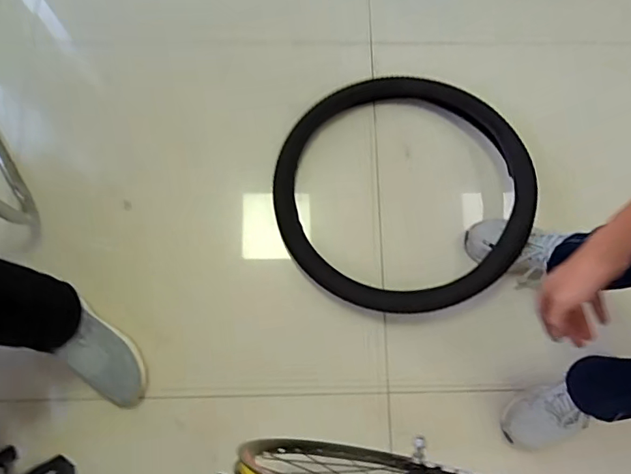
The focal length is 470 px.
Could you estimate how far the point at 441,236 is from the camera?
1011 mm

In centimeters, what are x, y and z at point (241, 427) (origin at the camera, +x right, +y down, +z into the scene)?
(-14.4, 37.2, 92.4)

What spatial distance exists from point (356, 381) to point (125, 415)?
45.2cm

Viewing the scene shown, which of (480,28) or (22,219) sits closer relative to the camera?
(22,219)

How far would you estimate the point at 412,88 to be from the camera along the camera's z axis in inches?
41.00

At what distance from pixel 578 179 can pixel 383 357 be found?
737mm

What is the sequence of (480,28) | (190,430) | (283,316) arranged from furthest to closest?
(480,28) → (283,316) → (190,430)

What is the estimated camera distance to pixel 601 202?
1259 mm

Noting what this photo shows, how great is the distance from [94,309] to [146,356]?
0.14 metres

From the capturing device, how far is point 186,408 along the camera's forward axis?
3.047ft

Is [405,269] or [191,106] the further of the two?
[191,106]

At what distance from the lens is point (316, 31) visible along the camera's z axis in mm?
1108

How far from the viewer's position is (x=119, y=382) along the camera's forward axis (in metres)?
0.90

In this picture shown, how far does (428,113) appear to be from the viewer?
1.04 meters

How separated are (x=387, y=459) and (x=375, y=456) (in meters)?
0.02

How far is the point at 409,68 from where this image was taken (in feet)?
3.77

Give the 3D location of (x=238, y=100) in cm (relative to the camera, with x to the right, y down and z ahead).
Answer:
(-18.0, -32.0, 111.6)

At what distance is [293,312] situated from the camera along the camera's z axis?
1.02 m

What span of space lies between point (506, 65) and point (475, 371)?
73.1 cm

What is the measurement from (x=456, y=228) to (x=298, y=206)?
34.3 cm

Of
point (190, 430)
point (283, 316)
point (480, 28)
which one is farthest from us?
point (480, 28)

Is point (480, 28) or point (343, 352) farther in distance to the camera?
point (480, 28)

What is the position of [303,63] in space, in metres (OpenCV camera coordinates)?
(-0.028, -0.410, 1.119)
